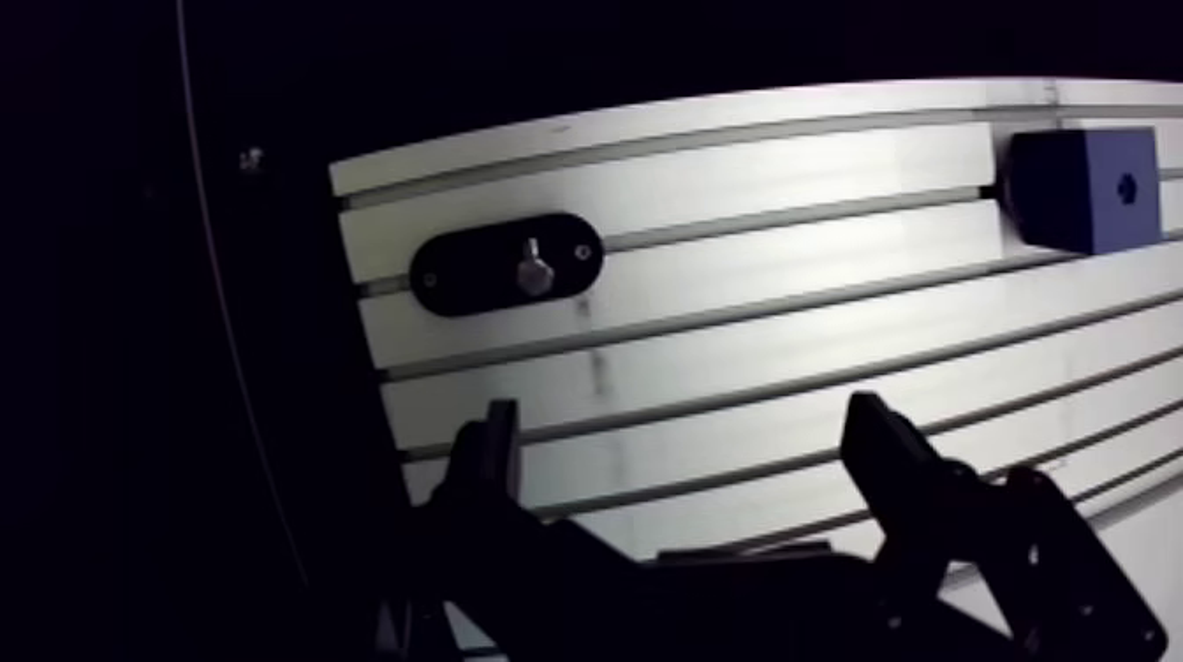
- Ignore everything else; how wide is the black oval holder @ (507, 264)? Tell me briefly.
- Roughly 4.6 centimeters.
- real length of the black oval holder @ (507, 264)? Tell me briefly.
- I'd guess 10.5 centimeters.
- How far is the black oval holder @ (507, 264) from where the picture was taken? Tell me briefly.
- Depth: 35.0 centimeters.
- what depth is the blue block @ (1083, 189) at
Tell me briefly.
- The depth is 30.1 centimeters.
